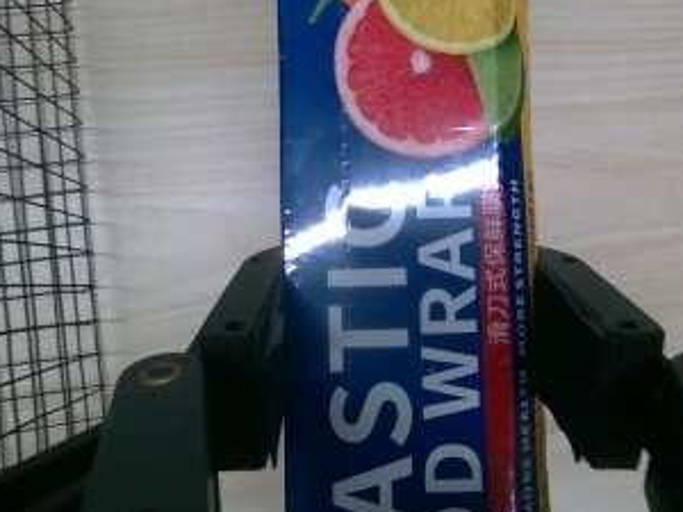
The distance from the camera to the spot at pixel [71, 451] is 2.6 in.
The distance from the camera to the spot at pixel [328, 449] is 3.3 in.
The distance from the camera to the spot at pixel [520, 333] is 3.3 in.
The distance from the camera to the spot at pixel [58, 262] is 7.9 in.
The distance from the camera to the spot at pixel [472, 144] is 3.5 in.
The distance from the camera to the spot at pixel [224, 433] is 3.0 in.
